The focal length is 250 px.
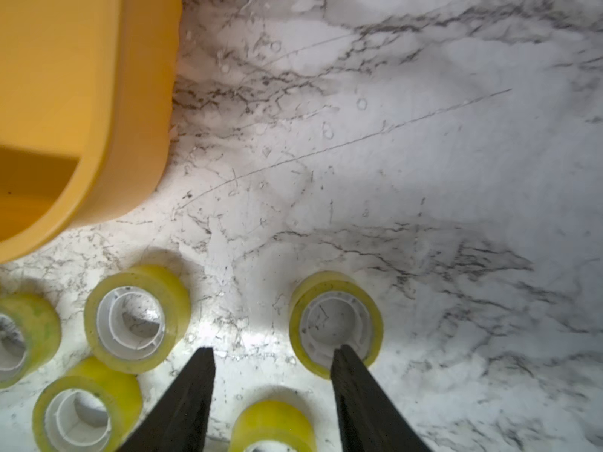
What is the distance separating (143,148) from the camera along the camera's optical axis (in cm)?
9.5

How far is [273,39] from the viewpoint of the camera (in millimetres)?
133

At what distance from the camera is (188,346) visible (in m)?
0.14

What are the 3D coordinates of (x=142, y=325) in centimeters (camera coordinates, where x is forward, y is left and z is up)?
(13.7, 9.2, -5.3)

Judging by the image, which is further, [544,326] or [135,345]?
[544,326]

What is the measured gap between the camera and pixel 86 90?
4.89 inches

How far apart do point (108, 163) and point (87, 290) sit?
10.2cm

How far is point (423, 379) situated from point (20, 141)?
254 millimetres

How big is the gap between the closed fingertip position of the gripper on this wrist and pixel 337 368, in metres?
0.02

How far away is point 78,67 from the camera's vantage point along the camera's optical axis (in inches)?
4.86

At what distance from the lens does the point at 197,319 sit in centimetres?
13.9

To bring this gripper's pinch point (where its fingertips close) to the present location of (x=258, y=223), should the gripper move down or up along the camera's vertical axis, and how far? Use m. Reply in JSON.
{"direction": "up", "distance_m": 0.050}

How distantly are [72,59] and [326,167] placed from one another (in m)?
0.15

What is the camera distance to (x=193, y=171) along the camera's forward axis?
13.4 cm

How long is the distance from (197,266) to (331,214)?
7.9cm

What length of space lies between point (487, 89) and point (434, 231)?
0.243 ft

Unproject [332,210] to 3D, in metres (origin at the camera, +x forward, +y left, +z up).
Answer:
(0.140, -0.016, 0.008)

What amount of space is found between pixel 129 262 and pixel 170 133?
71 millimetres

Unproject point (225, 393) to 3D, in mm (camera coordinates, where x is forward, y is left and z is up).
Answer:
(142, 44, -89)

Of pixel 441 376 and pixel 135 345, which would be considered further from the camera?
pixel 441 376

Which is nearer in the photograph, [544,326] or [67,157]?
[67,157]

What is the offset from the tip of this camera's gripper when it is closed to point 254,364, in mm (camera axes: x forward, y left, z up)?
(47, 17, -24)

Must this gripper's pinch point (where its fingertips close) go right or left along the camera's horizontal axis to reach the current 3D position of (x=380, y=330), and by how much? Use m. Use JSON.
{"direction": "right", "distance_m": 0.048}

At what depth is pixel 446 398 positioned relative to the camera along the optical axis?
0.15 m

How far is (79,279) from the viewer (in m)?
0.13
